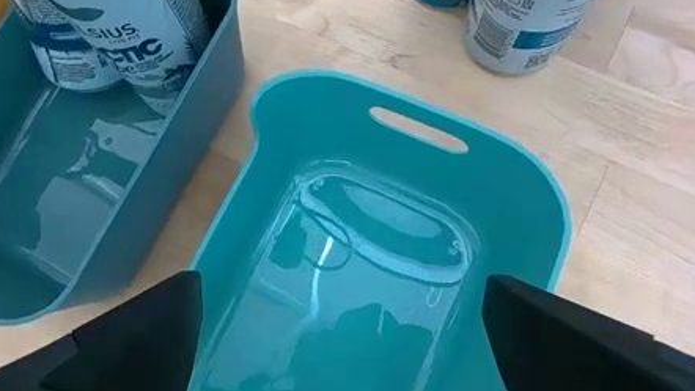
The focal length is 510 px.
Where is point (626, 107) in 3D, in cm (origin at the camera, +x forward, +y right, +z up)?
(30.2, 15.5, 4.9)

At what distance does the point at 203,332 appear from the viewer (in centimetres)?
26.7

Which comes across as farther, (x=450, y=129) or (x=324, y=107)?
(x=324, y=107)

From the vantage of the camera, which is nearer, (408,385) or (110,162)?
(408,385)

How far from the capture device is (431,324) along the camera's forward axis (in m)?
0.272

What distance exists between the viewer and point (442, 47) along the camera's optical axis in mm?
314

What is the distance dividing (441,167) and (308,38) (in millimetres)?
127

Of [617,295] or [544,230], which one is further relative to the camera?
[617,295]

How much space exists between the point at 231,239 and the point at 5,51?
0.176 meters

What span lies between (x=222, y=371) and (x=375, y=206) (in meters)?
0.123

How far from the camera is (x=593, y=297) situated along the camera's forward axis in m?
0.277

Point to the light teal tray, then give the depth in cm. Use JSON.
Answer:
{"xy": [423, 198], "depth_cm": 28.5}

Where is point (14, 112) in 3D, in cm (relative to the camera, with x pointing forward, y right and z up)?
(29.8, -20.8, 5.2)

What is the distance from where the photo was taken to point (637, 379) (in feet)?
0.225

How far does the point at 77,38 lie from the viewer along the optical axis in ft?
0.834

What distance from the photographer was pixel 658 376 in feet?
0.219

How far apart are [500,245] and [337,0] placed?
7.14 inches

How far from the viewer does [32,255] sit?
287 mm
